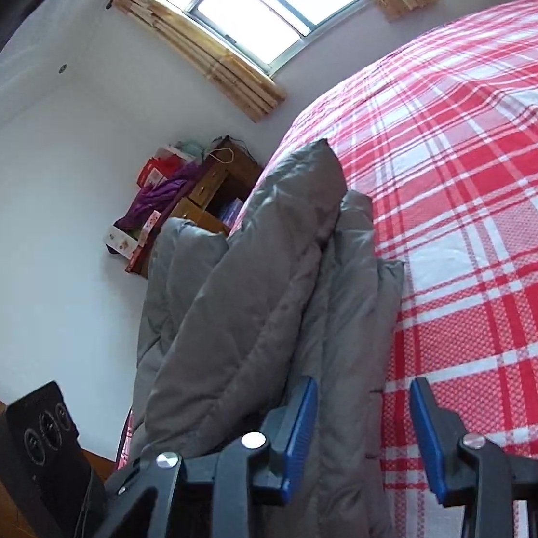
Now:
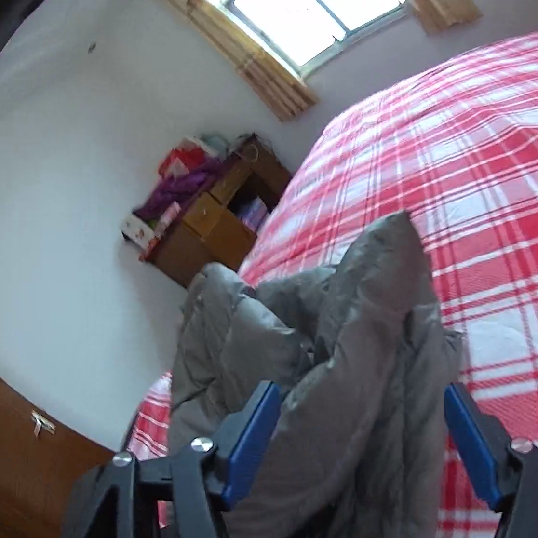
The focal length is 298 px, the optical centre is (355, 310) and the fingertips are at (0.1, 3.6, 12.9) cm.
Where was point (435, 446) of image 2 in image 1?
[359, 347]
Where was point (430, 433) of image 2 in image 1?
[351, 334]
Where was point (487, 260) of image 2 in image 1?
[429, 196]
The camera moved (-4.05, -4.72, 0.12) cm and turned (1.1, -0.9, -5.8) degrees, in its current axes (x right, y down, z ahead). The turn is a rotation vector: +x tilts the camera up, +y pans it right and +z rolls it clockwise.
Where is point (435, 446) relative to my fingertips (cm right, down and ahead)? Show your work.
Match in image 1: (359, 347)
Lens distortion: too large to triangulate
Depth ≈ 15.4 cm
Right of the camera ≈ 4.6 cm
Down from the camera ≈ 7.8 cm
From the fingertips = (right, down, depth) − fingertips = (4.6, 7.8, 15.4) − (0.1, 3.6, 12.9) = (4.5, 4.2, 2.5) cm
Between the fingers? no
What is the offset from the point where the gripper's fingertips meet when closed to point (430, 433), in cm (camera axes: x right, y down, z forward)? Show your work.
Match in image 1: (351, 334)
Lens distortion: too large to triangulate
Depth ≈ 15.8 cm
Right of the camera ≈ 4.3 cm
Down from the camera ≈ 7.1 cm
From the fingertips = (right, down, depth) − fingertips = (4.3, 7.1, 15.8) − (0.1, 3.6, 12.9) = (4.2, 3.5, 2.9) cm
Between the fingers? no
